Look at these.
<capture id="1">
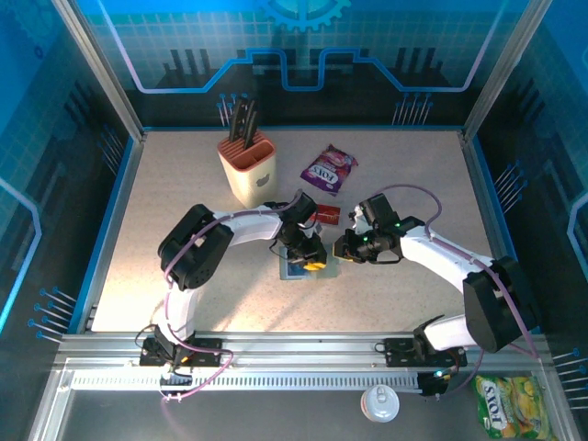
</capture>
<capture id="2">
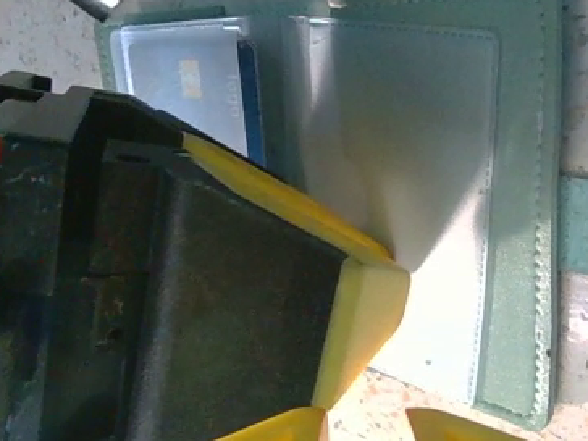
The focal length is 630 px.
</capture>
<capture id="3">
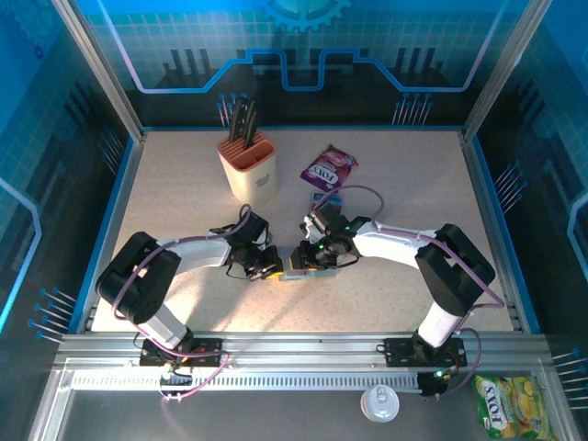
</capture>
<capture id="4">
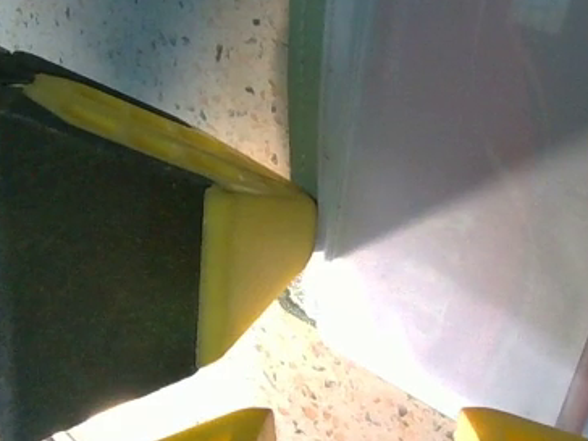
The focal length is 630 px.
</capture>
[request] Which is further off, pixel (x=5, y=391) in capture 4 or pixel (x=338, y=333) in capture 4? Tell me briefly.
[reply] Probably pixel (x=338, y=333) in capture 4.
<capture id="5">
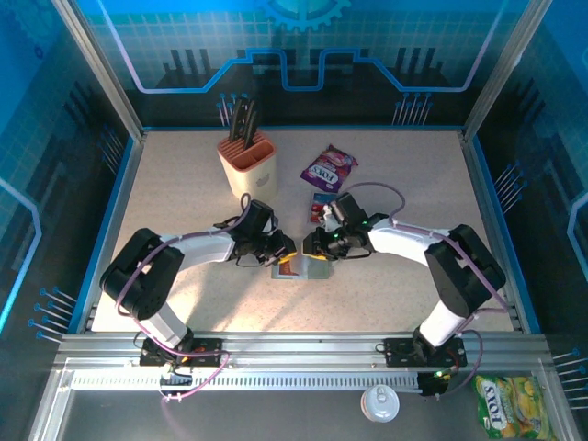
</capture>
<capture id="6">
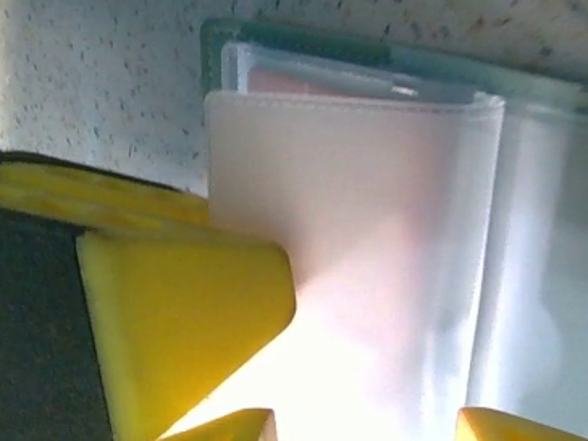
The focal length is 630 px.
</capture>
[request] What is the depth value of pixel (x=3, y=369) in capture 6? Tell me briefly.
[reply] About 9.4 centimetres from the camera.
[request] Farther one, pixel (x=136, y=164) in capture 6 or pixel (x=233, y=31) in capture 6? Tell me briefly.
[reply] Looks like pixel (x=136, y=164) in capture 6.
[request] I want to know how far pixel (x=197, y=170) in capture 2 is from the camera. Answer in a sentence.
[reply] The camera is 11.8 centimetres from pixel (x=197, y=170) in capture 2.
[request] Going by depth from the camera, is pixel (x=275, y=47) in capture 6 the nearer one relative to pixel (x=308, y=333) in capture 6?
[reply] No.
